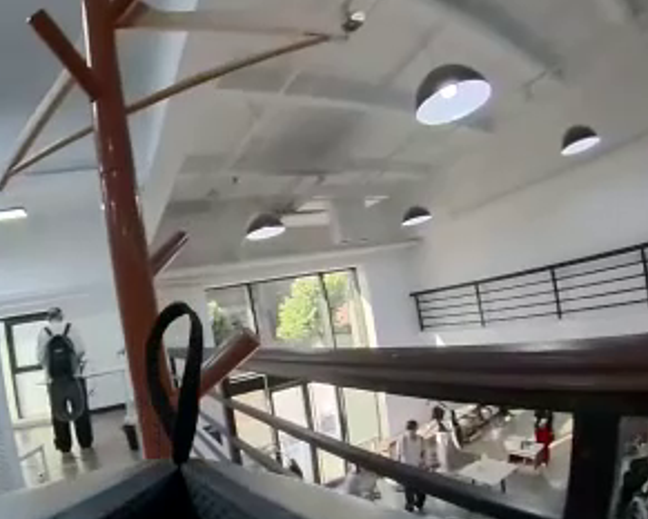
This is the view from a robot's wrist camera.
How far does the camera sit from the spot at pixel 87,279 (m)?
3.65 meters or so.
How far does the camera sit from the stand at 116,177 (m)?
0.24 meters or so.
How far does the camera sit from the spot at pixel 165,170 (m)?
2.03 meters or so.
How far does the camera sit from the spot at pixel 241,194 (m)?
5.61 meters or so.
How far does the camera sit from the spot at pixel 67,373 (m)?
2.58 meters or so.
